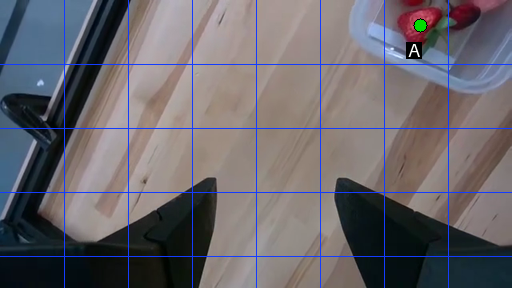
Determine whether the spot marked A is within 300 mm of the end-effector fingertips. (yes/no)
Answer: Yes.
